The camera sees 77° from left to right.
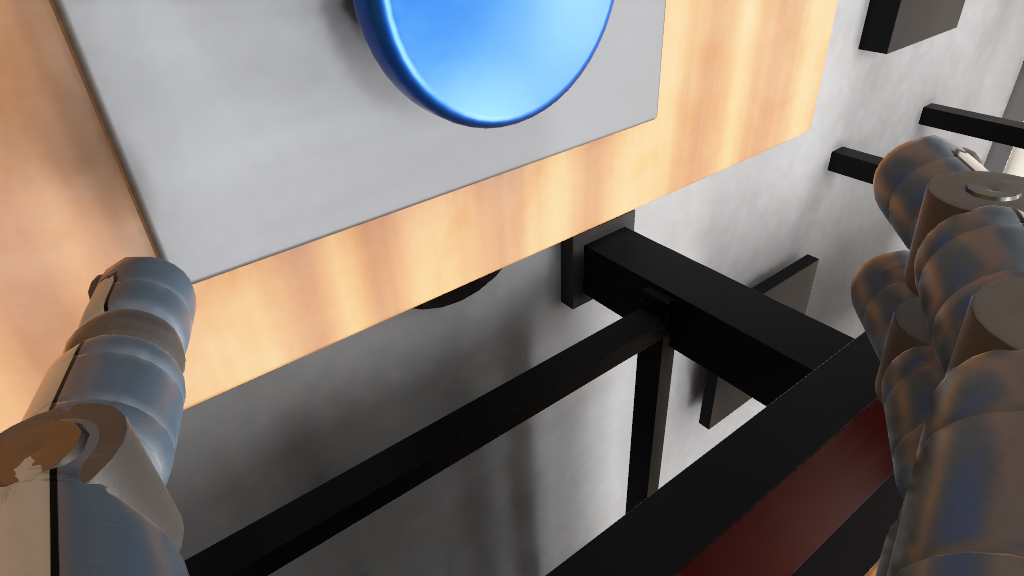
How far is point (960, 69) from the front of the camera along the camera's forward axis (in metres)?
2.24

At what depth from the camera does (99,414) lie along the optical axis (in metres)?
0.08

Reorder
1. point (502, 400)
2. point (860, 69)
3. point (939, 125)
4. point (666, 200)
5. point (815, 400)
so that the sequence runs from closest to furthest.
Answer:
point (815, 400)
point (502, 400)
point (666, 200)
point (860, 69)
point (939, 125)

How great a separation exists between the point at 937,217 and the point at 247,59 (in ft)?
0.47

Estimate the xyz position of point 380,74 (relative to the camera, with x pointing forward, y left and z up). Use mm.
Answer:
(172, 35, 57)

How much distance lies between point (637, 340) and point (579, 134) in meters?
0.96

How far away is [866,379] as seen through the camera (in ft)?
2.40

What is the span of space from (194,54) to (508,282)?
3.781 feet

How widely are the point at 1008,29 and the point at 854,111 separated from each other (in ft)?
3.36

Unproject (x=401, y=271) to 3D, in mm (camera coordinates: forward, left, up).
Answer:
(220, 38, 6)

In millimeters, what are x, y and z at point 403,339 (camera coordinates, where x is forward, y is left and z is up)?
(1186, 200, -95)

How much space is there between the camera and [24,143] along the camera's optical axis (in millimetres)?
141

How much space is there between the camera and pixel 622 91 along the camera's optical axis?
0.23 meters

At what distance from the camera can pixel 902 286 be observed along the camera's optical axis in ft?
0.38

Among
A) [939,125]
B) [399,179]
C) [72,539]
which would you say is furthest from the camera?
[939,125]

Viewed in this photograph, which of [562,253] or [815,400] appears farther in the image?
[562,253]

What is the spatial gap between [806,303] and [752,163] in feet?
2.01

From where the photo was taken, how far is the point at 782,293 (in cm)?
190.0

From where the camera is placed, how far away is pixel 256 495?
112.9 cm

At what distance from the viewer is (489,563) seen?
1703mm

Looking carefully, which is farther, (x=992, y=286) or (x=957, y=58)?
(x=957, y=58)

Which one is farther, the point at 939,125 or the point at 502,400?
the point at 939,125

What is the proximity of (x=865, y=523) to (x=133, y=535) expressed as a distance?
0.59 metres
